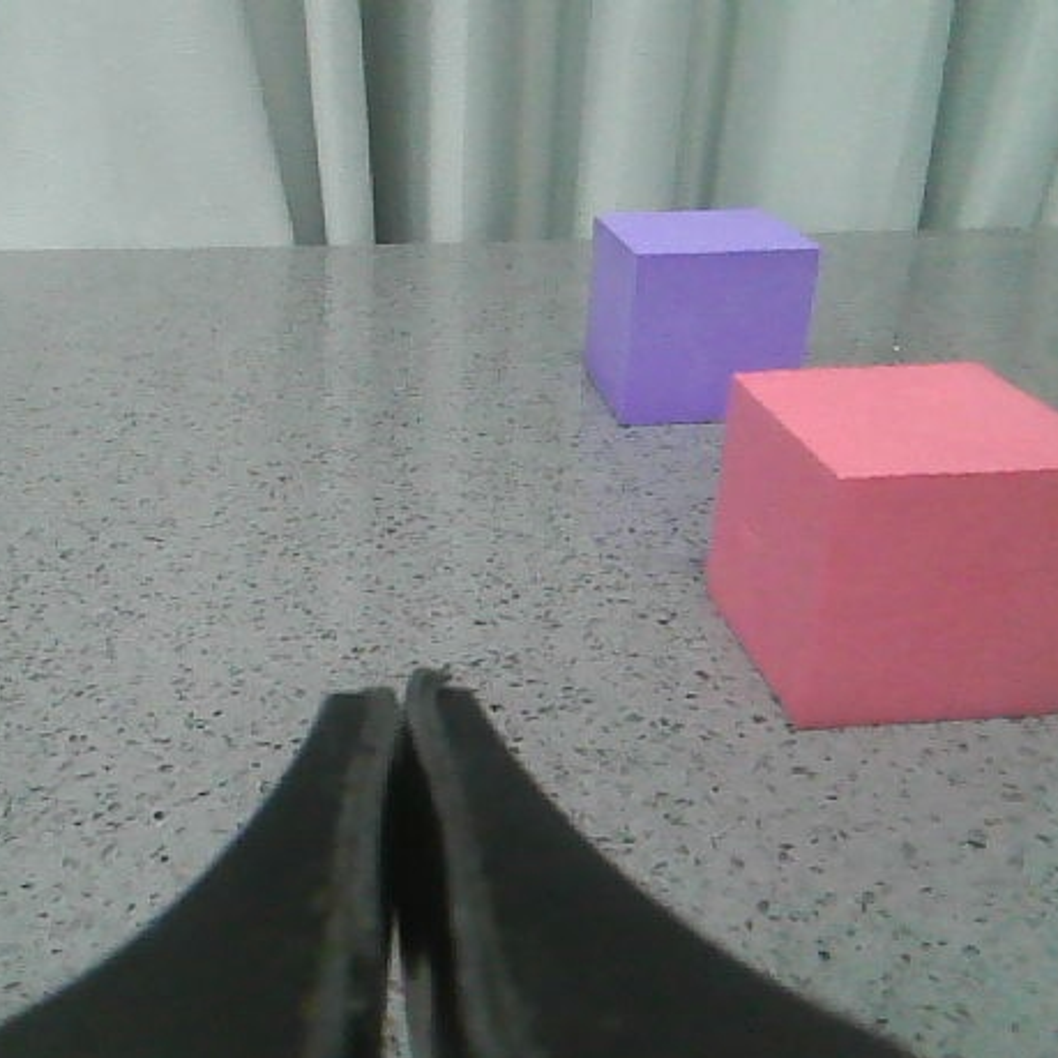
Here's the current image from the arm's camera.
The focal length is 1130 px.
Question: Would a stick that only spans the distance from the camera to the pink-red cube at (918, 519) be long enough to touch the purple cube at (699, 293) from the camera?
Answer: no

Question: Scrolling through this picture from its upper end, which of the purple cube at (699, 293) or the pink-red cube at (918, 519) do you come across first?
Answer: the purple cube

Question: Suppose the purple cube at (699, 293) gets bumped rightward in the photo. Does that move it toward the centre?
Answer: no

